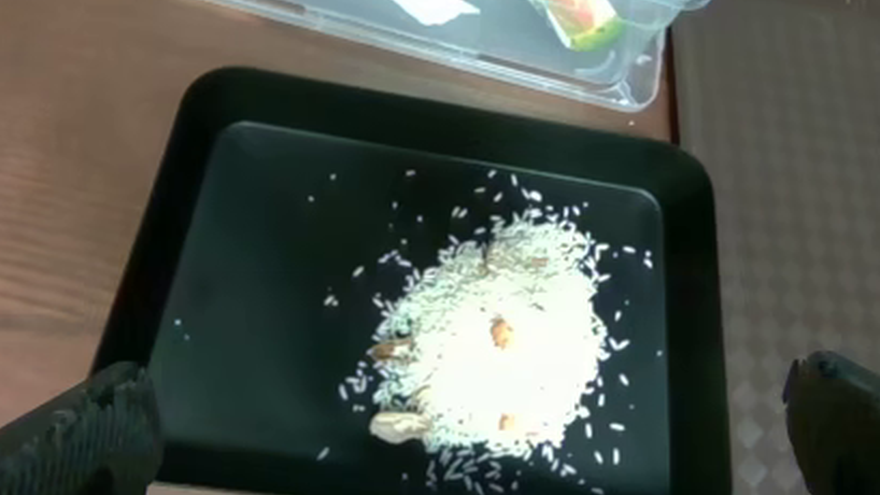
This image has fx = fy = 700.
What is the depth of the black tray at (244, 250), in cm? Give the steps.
Physical size ≈ 27.5 cm
Opposite edges: (127, 267), (720, 333)
Size in the image = √((720 − 127)² + (333 − 267)²) = 597 px
Distance = focal length × physical size ÷ size in the image = 700 × 27.5 ÷ 597 = 32.2 cm
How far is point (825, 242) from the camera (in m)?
0.406
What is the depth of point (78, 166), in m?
0.350
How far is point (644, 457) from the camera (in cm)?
33.3
